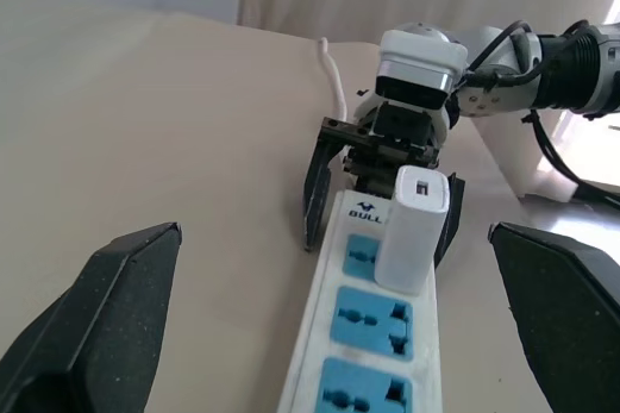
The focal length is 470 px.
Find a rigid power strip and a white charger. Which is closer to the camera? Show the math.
Rigid power strip: pixel (358, 411), depth ≈ 16.2 cm
White charger: pixel (420, 202), depth ≈ 19.2 cm
Compare the depths: 16.2 < 19.2
Closer: rigid power strip
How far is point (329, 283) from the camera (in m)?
0.210
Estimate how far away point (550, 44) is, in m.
0.329
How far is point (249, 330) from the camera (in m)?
0.225
